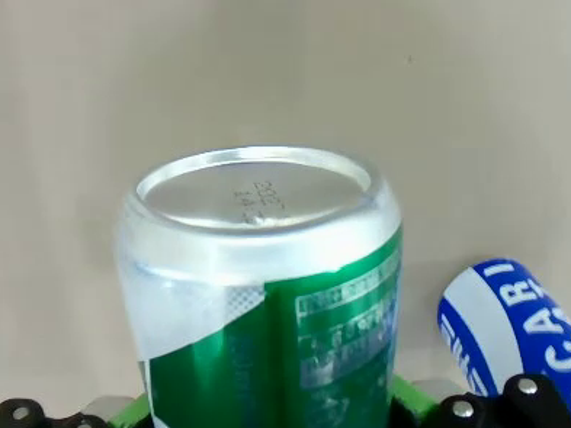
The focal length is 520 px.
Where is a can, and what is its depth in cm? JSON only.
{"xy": [260, 251], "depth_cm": 8.3}
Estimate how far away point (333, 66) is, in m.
0.191
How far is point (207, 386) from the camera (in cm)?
9.1
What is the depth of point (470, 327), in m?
0.204
